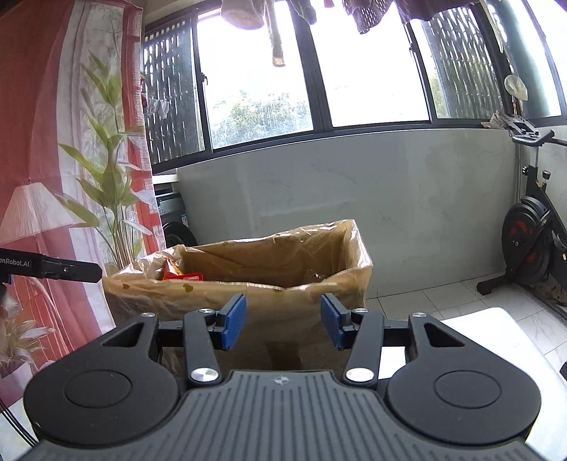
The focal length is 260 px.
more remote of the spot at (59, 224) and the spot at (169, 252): The spot at (59, 224)
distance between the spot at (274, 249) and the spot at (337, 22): 174.5 cm
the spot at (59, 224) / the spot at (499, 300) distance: 197.5 cm
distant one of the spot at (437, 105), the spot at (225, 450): The spot at (437, 105)
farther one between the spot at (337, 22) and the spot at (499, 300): The spot at (337, 22)
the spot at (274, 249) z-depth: 40.9 cm
